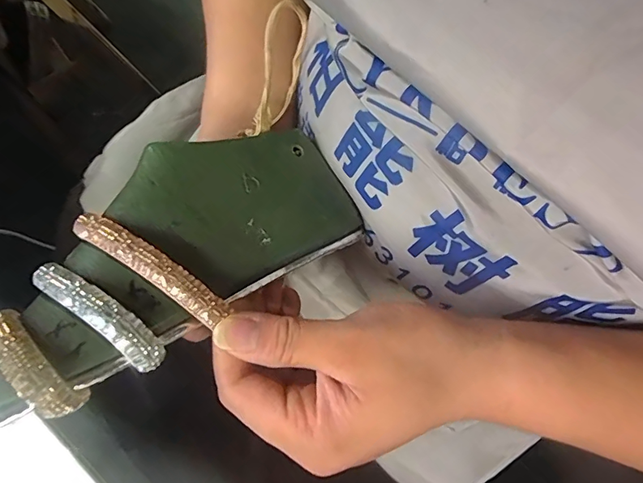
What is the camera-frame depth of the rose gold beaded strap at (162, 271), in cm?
19.6
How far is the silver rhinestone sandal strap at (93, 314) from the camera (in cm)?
18.4
